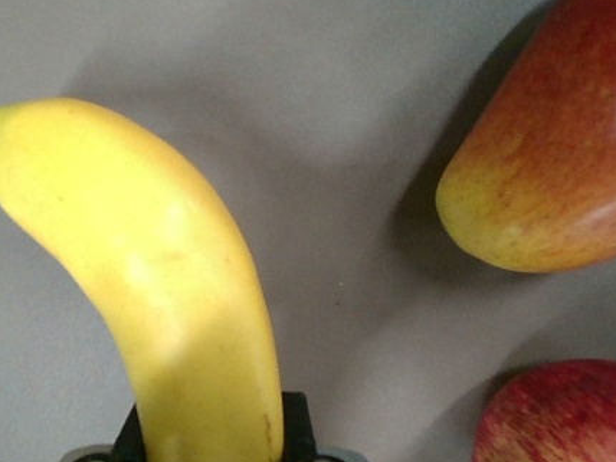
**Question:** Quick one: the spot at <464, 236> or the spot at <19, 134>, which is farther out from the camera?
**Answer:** The spot at <464, 236>

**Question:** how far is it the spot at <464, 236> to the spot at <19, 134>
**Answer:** 124 millimetres

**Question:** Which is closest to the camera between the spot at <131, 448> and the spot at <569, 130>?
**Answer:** The spot at <131, 448>

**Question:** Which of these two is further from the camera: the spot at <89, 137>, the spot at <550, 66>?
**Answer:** The spot at <550, 66>

